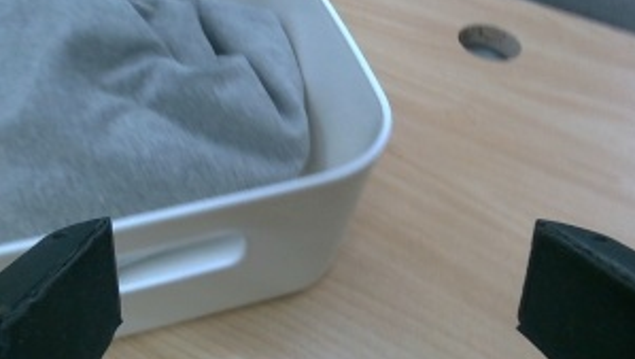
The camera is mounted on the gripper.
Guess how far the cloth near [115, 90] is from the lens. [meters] 0.211 meters
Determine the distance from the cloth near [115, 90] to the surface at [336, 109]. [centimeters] 10.4 centimeters
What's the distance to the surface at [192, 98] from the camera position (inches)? 8.3 inches
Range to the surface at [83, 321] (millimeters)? 73 millimeters
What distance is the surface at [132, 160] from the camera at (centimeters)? 19.9 centimeters
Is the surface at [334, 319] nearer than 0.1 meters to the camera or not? no
